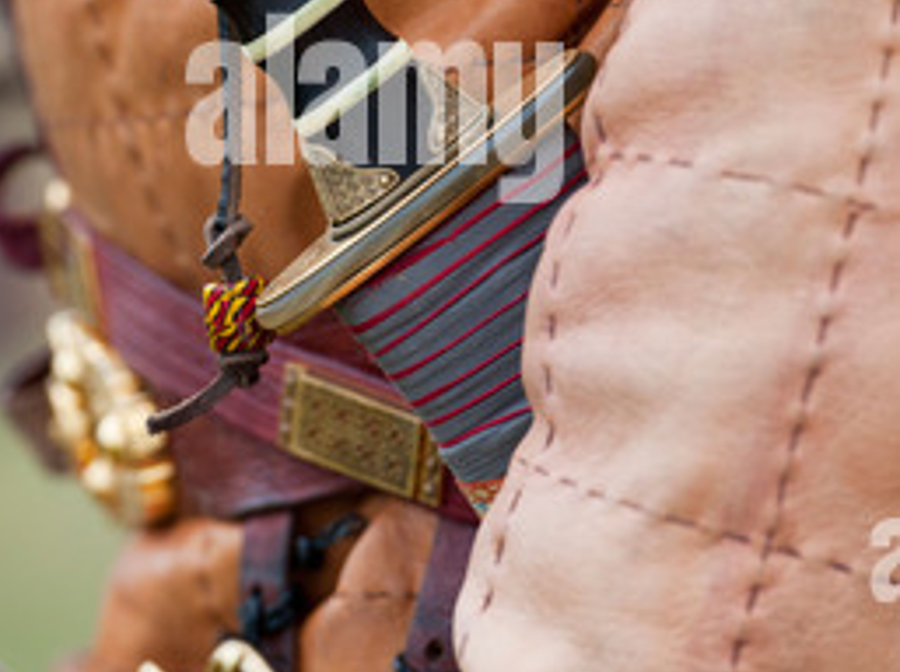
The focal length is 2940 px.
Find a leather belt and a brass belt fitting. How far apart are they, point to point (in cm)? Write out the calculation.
Leather belt: pixel (260, 421), depth ~ 72.2 cm
Brass belt fitting: pixel (106, 425), depth ~ 78.7 cm
Gap across the image ~ 4.4 cm
Depth gap = 78.7 - 72.2 = 6.5 cm
Total distance = sqrt(gap across the image**2 + depth gap**2) = sqrt(4.4**2 + 6.5**2) = 7.8 cm
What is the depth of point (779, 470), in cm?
53.1
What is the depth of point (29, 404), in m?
0.91
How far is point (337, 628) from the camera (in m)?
0.71
